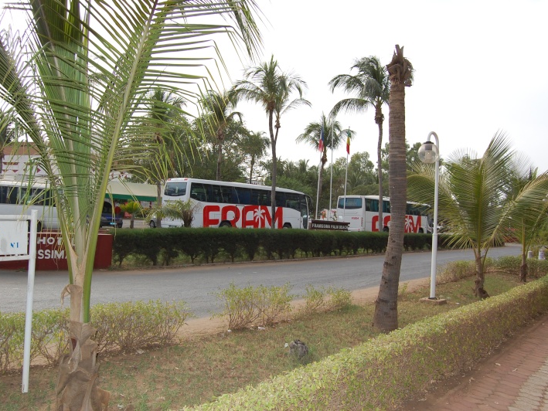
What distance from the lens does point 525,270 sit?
12.9 meters

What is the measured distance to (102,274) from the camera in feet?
39.2

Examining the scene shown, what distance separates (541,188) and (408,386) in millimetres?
7575

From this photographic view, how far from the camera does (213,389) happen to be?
390cm

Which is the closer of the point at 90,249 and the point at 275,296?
the point at 90,249

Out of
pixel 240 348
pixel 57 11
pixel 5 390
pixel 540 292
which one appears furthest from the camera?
pixel 540 292

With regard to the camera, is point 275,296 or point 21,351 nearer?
point 21,351

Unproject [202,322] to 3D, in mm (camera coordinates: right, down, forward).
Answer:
(-1099, 1808, 6729)

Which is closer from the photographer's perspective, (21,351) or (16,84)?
(16,84)

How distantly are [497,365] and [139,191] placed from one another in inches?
1133

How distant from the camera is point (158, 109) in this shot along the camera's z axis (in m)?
2.82

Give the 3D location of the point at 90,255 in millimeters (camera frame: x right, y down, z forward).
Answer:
(-1176, 319, 2771)

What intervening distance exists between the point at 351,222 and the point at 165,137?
30.7m

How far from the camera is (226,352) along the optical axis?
4.95 metres

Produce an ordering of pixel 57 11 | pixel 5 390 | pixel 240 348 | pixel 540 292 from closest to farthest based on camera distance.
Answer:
pixel 57 11
pixel 5 390
pixel 240 348
pixel 540 292

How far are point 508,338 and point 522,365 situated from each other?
3.96 ft

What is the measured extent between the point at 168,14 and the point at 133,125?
0.71 meters

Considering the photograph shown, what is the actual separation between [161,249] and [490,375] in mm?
10919

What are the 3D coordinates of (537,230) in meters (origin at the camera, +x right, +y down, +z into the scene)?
(8.16, 0.78, 13.72)

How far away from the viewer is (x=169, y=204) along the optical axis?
1991 centimetres

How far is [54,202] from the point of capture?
117 inches

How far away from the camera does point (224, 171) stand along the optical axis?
37639 millimetres

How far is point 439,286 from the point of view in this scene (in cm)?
1155
